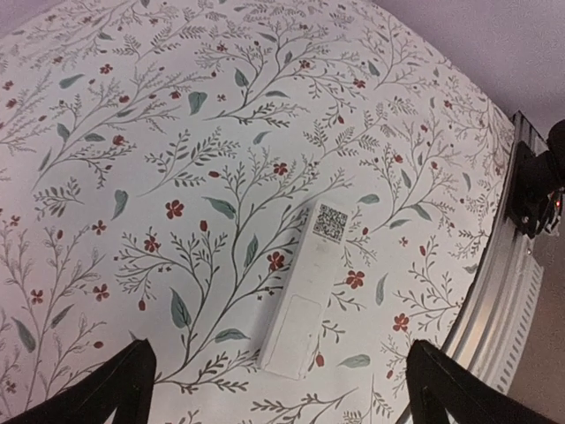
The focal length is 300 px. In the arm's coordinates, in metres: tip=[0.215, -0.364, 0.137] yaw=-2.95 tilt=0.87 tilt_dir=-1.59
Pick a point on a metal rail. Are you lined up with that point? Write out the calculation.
Metal rail: pixel (494, 291)
Going straight down, the gripper lands at: (238, 344)
Gap right in the image ~ 0.297 m
Gap up in the image ~ 0.034 m
Image right, in the arm's axes = (cos(yaw), sin(yaw)) = (cos(-2.95), sin(-2.95)) = (-0.982, -0.190)
Image up, in the arm's axes = (-sin(yaw), cos(yaw)) = (0.190, -0.982)
Move = gap right * image right + gap up * image up = 0.297 * (-0.982, -0.190) + 0.034 * (0.190, -0.982) = (-0.285, -0.090) m
Goal = tip + move = (0.215, -0.364) + (-0.285, -0.090) = (-0.070, -0.454) m
Length of the move = sqrt((-0.285)**2 + (-0.090)**2) = 0.299 m
Lined up (within 0.02 m)? 0.299 >= 0.02, so no
